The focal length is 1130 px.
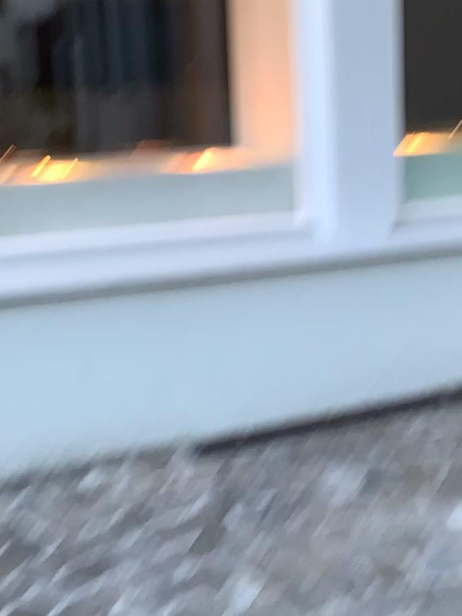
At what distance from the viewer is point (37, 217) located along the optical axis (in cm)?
293

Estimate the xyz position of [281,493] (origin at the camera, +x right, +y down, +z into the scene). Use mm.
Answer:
(125, 450, 2790)

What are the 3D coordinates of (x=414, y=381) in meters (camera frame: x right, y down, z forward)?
(0.53, 0.21, 3.27)

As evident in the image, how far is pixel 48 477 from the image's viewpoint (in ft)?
9.52

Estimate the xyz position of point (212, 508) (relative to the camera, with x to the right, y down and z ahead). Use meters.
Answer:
(-0.04, 0.47, 2.72)

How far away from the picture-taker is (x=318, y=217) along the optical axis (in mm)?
3180

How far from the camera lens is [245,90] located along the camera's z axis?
10.9ft

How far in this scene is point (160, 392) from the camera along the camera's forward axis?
3072 millimetres

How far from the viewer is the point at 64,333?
9.73 ft

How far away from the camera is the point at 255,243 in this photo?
10.2 ft

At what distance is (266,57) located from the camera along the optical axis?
334cm

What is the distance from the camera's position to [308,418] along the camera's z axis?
127 inches
